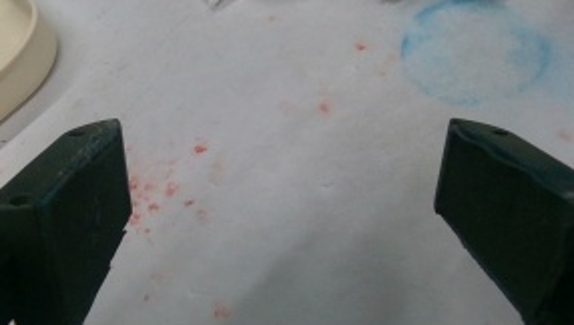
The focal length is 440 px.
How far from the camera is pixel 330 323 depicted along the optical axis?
0.115 m

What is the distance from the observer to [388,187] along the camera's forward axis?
0.131 meters

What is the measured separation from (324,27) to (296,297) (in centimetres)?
10.4

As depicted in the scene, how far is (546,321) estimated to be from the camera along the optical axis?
76mm

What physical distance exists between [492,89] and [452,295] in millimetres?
68

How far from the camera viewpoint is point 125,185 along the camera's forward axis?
105 millimetres

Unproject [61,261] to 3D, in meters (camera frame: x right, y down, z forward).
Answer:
(-0.040, 0.017, 0.073)

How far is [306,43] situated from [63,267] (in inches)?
4.86

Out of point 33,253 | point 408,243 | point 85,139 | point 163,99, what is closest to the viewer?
point 33,253

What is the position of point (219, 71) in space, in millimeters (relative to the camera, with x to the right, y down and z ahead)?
(-27, -36, 171)

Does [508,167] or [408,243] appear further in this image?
[408,243]

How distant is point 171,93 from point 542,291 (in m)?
0.140

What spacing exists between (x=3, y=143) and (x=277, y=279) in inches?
5.35

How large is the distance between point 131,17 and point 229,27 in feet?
0.177

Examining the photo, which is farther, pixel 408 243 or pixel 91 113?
pixel 91 113

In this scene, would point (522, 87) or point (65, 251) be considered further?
point (522, 87)

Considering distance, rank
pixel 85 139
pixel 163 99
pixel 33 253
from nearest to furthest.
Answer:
pixel 33 253, pixel 85 139, pixel 163 99

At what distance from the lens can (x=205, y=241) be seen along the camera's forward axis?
0.134 metres

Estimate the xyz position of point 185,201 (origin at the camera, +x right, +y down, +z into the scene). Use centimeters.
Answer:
(-3.4, 1.3, 14.3)

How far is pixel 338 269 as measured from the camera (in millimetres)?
122

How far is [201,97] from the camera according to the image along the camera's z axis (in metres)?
0.166

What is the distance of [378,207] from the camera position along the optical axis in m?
0.129

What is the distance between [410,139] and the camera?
5.44 inches
